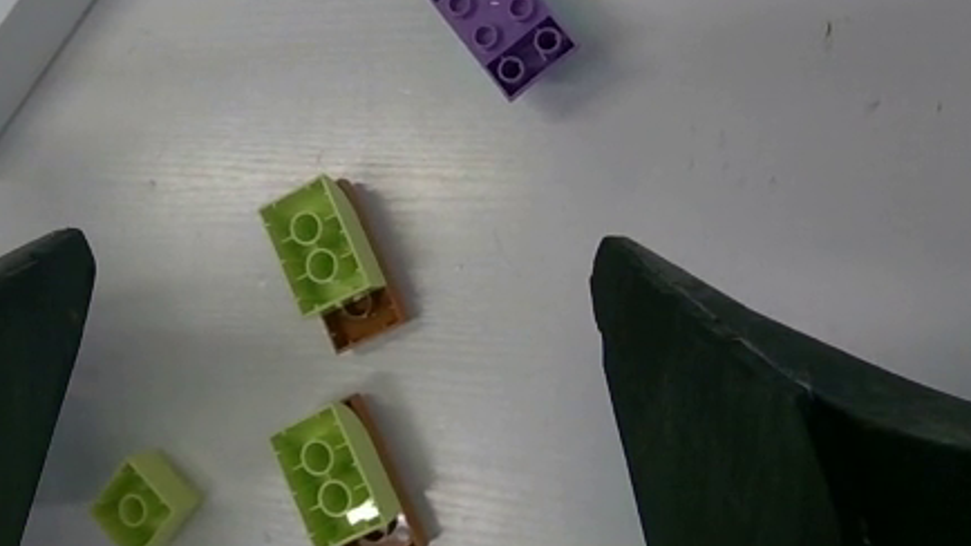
Would the gripper still be short of the sharply focused purple brick at (488, 3) after advancing 10 inches in the direction it points? no
How far away does the lime green brick at (343, 495) sit from the point where this was shot? Measure in inches. approximately 13.0 inches
Looking at the gripper, is the sharply focused purple brick at (488, 3) off to its left or its right? right
